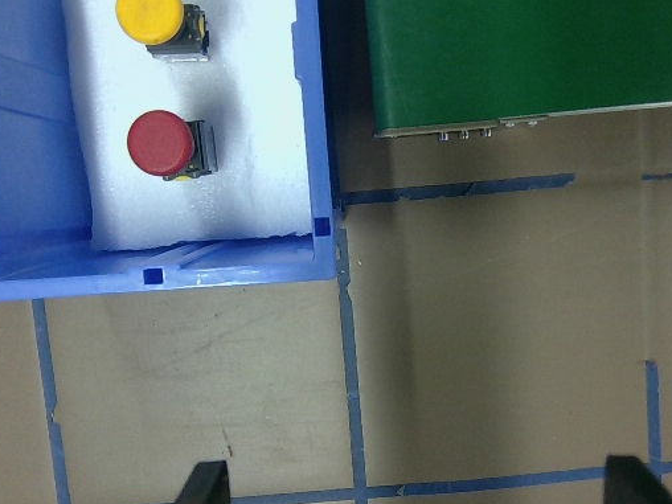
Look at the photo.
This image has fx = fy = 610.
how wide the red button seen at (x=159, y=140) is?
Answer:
about 39 mm
